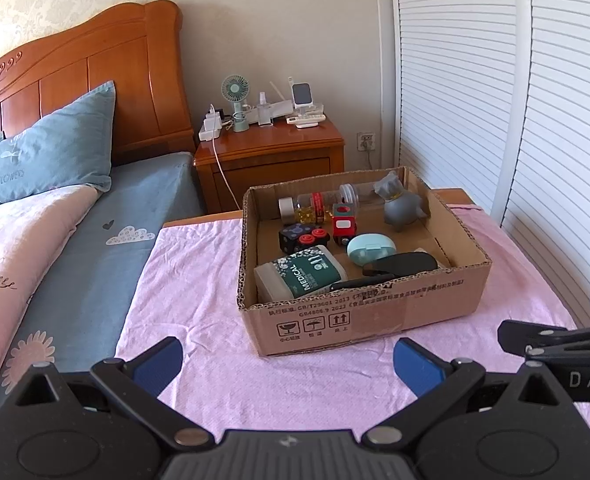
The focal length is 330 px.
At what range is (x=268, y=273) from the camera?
13.02 inches

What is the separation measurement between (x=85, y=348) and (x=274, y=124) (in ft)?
3.13

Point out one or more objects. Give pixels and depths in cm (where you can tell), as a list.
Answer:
- grey figurine [399,205]: 40.8 cm
- black-and-red toy [305,238]: 39.6 cm
- clear bottle [314,207]
- mint case [370,247]: 37.6 cm
- bed [50,240]: 62.2 cm
- black case [402,264]: 34.8 cm

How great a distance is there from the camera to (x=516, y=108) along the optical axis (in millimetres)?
530

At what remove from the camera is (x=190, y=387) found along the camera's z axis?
292 mm

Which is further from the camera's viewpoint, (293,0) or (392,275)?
(293,0)

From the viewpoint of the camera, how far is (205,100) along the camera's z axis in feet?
3.84

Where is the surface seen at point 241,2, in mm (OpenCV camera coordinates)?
(-195, -905, 988)

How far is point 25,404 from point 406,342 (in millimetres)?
136

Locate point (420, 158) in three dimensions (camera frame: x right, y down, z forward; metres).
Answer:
(0.479, -0.316, 1.161)

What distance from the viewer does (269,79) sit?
117.9 cm

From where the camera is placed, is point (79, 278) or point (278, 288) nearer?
point (278, 288)

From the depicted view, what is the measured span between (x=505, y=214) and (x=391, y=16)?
923 mm

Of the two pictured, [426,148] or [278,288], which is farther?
[426,148]

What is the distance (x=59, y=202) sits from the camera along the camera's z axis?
2.290ft

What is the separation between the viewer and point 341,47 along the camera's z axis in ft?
3.75

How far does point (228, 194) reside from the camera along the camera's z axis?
1.03 meters

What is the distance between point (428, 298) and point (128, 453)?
292mm
